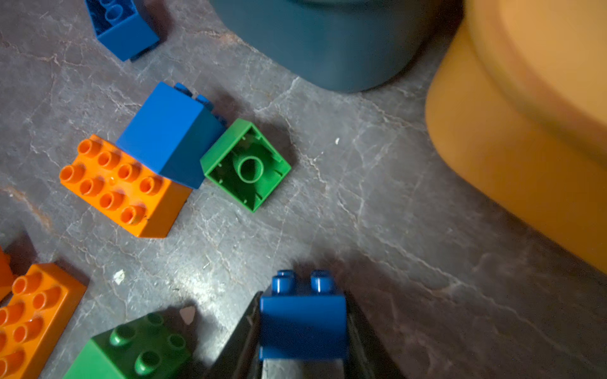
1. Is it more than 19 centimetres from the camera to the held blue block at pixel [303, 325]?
No.
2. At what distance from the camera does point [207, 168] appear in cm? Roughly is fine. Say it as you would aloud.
Ten centimetres.
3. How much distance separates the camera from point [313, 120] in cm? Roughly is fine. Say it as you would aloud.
Thirteen centimetres.
